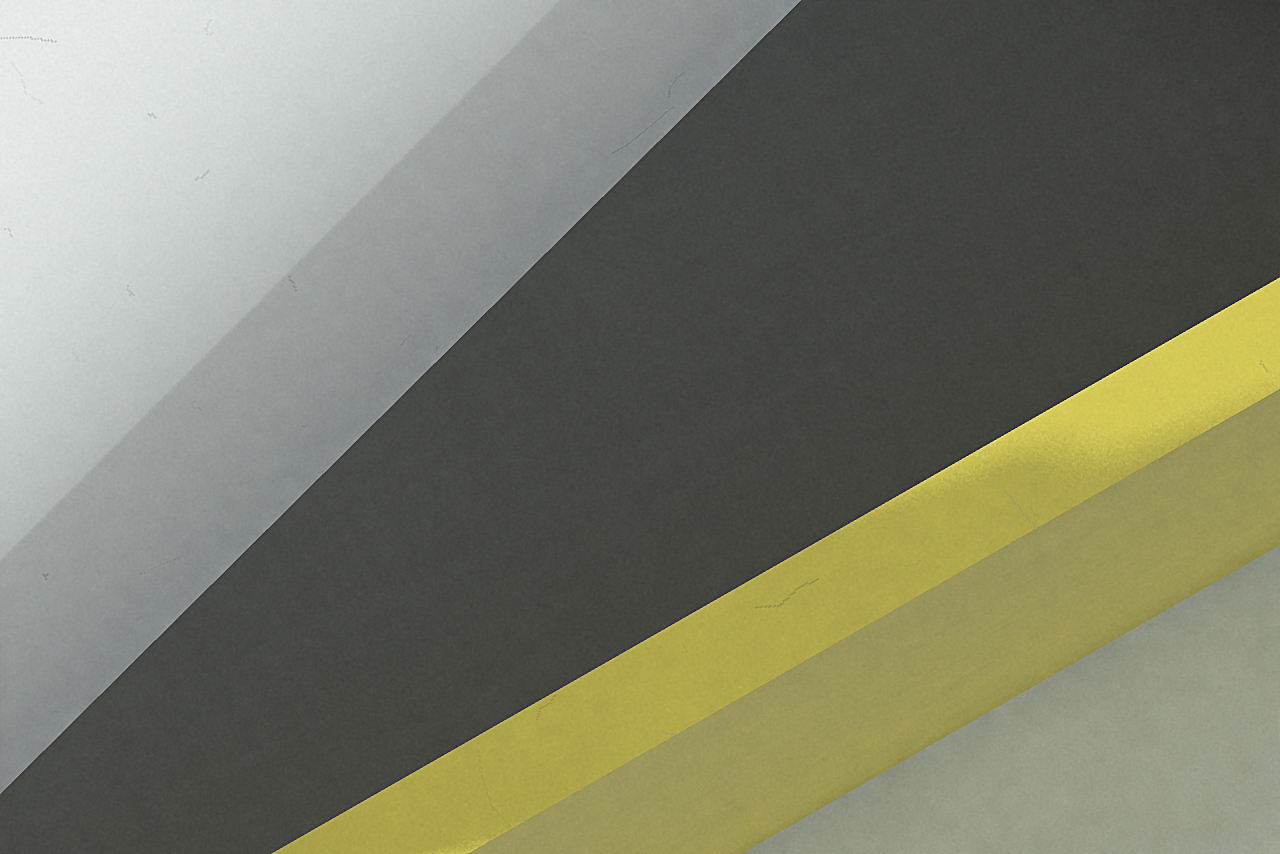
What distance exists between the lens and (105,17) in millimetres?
512

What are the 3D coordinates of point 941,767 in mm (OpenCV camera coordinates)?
(114, 129, 1610)

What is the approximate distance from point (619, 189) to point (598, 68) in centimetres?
49.3

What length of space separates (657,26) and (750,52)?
1.634ft

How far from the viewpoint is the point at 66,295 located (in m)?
0.51

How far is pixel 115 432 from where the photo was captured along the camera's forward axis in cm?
52.1

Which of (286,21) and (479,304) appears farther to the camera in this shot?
(479,304)

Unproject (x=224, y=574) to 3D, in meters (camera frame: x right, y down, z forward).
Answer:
(-0.098, 0.035, 1.005)

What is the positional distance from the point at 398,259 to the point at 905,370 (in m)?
0.49

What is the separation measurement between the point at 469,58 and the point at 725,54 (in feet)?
0.13

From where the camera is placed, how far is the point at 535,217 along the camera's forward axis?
0.54 meters

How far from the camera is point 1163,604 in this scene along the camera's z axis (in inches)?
61.24

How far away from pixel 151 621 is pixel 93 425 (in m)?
0.04

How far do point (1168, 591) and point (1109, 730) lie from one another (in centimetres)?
14.4

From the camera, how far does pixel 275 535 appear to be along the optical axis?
100.6cm

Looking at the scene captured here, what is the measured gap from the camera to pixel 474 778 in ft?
2.87

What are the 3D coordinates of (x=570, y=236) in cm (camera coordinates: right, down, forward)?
(-1.6, -4.5, 101.3)

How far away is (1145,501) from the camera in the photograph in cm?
98.1

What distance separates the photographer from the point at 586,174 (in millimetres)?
535
